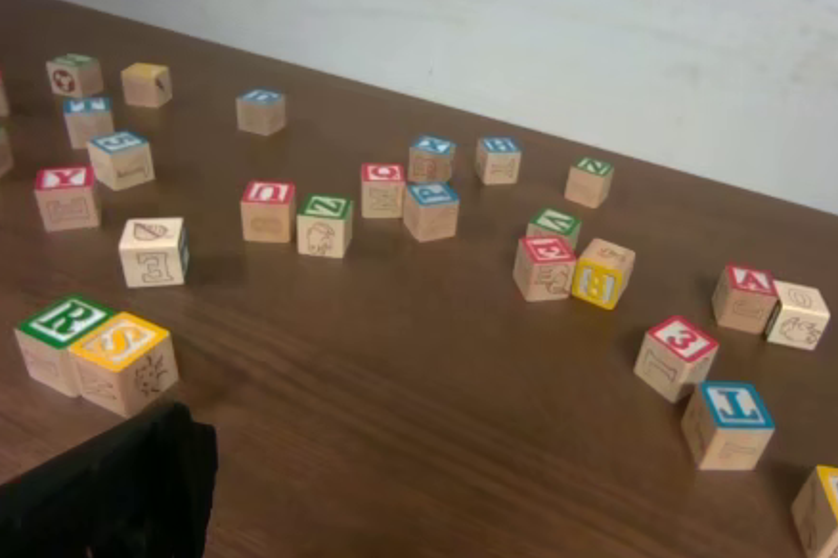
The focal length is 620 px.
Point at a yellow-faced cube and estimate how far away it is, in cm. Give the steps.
Position in the image: (607, 260)
Opposite edges: (591, 303), (614, 244)
Size in pixels = √((614 − 591)² + (303 − 244)²) = 63 px
Real size ≈ 4.2 cm
Depth = focal length × real size / size in pixels = 620 × 4.2 / 63 = 41.3 cm
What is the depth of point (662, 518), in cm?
27.9
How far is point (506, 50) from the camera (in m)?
0.631
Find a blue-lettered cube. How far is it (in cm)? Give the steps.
Position in the image: (431, 205)
Opposite edges: (431, 184), (431, 239)
Size in pixels = 239 − 184 = 55 px
Real size ≈ 4.0 cm
Depth = focal length × real size / size in pixels = 620 × 4.0 / 55 = 45.1 cm
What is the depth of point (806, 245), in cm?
52.5
